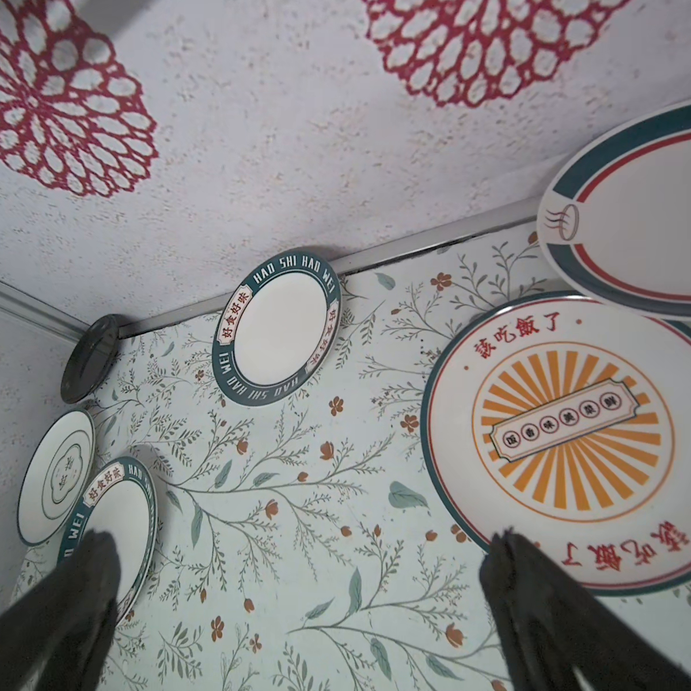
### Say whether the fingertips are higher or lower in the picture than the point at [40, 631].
higher

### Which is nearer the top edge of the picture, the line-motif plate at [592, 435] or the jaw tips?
the line-motif plate at [592, 435]

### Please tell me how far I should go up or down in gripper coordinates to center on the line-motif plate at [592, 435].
3.1 inches down

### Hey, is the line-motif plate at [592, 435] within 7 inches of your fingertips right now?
no

